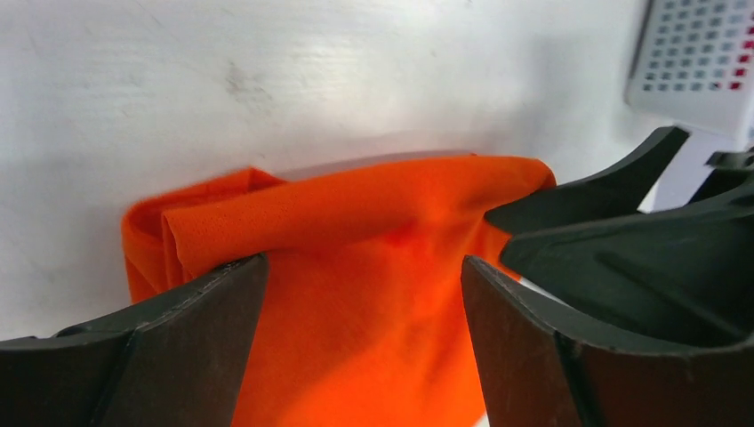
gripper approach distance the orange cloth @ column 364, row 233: 2.5 cm
